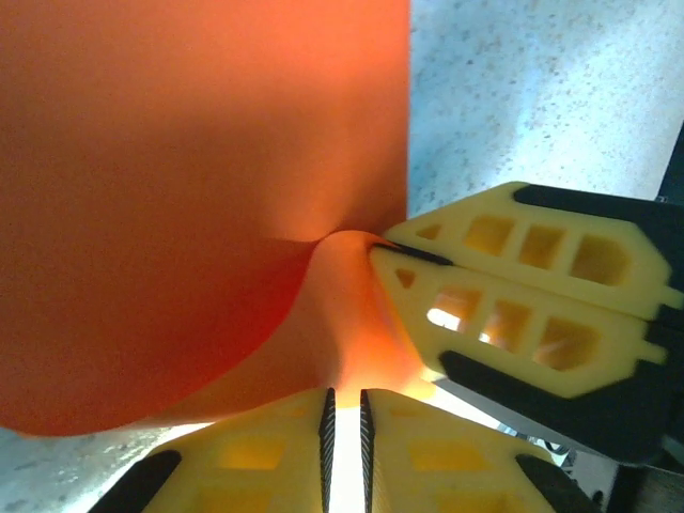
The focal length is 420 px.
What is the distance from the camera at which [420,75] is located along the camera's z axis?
0.352ft

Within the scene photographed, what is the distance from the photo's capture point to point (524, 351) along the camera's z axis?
0.273 ft

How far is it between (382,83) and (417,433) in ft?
0.25

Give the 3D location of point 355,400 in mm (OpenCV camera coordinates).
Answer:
(4, 41, 119)

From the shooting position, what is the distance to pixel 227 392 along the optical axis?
3.58 inches

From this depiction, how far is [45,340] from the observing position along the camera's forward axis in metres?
0.06

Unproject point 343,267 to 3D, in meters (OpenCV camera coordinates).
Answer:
(0.000, 0.003, 0.105)

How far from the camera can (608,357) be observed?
0.252ft

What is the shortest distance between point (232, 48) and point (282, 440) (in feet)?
0.21

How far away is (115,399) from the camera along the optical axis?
7.5 cm

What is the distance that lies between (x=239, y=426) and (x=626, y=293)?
7.6 cm

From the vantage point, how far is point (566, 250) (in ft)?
0.29

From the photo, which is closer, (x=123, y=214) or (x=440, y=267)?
(x=123, y=214)

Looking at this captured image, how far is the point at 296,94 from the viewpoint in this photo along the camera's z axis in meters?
0.08

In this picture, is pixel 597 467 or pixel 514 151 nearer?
pixel 597 467

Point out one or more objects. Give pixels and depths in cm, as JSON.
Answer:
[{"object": "paper", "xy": [192, 161], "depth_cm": 7.1}]

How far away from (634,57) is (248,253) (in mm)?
271

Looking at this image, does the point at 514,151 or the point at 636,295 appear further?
the point at 514,151
